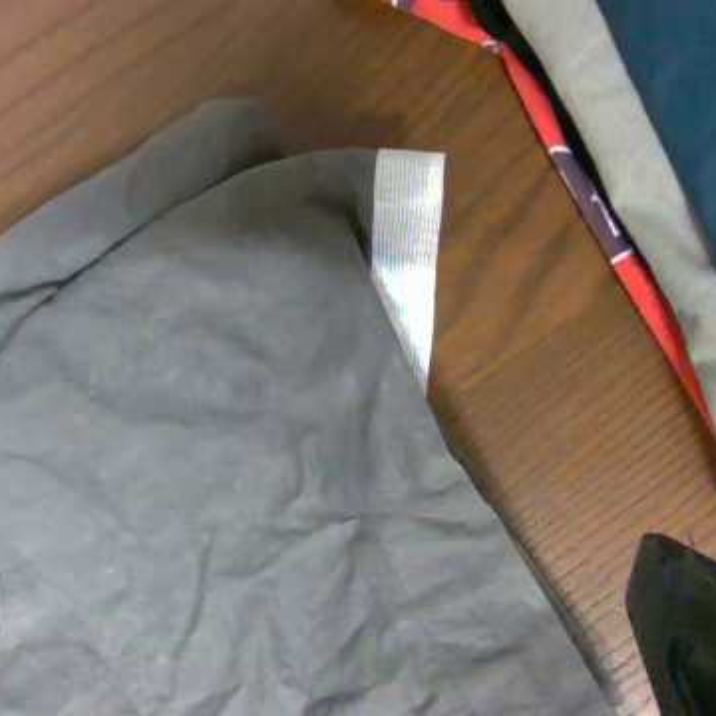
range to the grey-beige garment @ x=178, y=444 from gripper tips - 0.17 meters
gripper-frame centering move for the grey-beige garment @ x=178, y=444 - left: 0.05 meters and down: 0.07 meters
